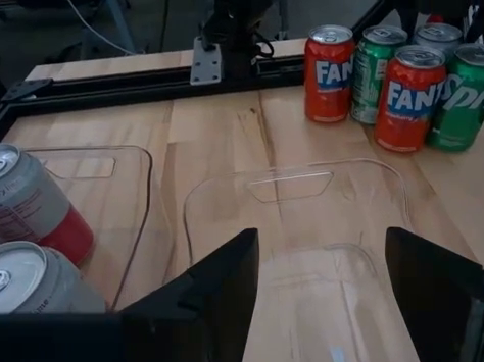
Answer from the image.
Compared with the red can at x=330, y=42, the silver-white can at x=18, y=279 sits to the left in the photo.
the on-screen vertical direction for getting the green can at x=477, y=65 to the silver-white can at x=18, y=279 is down
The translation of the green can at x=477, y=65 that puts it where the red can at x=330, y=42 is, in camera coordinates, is 15.1 centimetres left, 4.6 centimetres up and 4.9 centimetres forward.
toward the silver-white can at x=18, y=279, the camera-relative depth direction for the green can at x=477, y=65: closer
